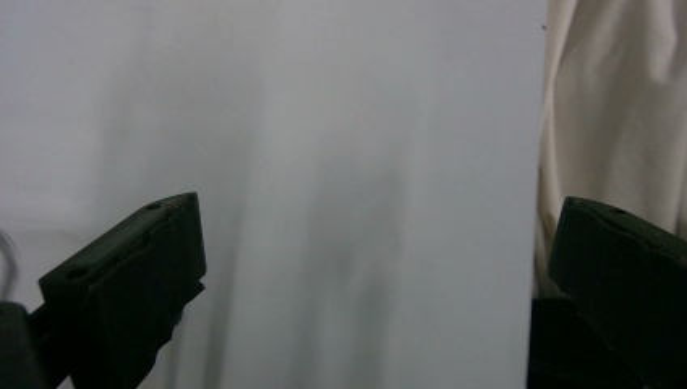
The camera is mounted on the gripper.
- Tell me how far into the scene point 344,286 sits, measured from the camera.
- 169 mm
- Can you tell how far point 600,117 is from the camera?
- 205 mm
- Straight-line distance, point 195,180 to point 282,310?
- 73 mm
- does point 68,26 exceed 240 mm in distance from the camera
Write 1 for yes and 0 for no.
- 0
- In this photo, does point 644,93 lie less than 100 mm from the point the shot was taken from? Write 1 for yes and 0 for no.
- 0
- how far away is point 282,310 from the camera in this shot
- 164 mm
